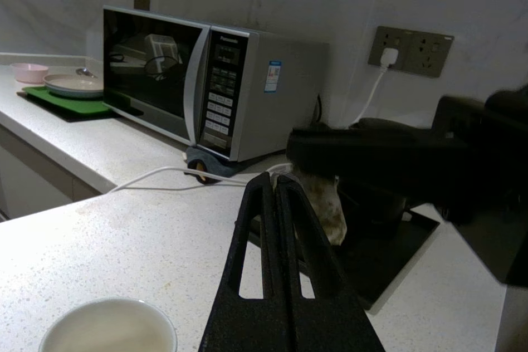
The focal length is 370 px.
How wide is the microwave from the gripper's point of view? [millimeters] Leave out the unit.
265
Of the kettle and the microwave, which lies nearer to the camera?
kettle
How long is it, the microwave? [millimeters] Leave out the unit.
541
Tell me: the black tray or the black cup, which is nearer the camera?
black cup
